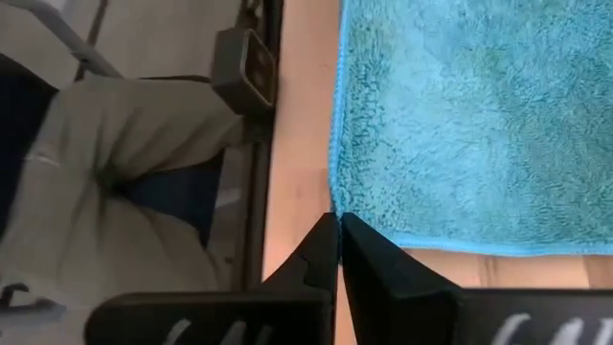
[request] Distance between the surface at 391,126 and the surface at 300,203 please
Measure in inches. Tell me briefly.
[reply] Close to 3.0 inches.
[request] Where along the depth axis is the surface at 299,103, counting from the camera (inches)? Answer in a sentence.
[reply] The depth is 9.1 inches.
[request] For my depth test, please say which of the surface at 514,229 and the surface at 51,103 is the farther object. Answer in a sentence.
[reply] That would be the surface at 51,103.
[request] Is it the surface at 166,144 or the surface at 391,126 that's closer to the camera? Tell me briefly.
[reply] The surface at 391,126, it seems.
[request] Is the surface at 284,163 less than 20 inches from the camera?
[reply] yes
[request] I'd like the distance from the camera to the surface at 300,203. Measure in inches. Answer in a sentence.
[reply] It's about 8.2 inches away.
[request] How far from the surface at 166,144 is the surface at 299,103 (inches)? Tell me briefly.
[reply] About 13.5 inches.
